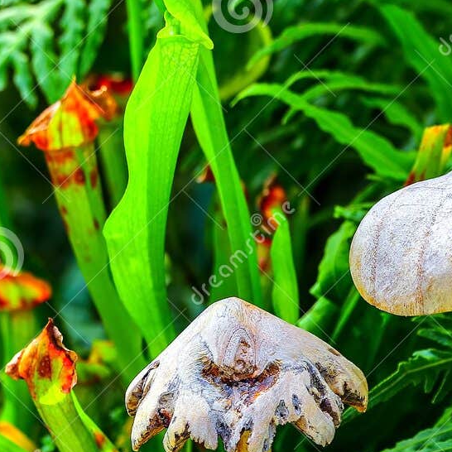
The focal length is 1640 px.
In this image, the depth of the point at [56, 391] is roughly sixty-six centimetres.
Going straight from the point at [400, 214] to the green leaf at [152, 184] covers fourteen centimetres.
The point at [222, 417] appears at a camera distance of fifty-nine centimetres.
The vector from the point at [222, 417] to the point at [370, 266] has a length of eight centimetres.
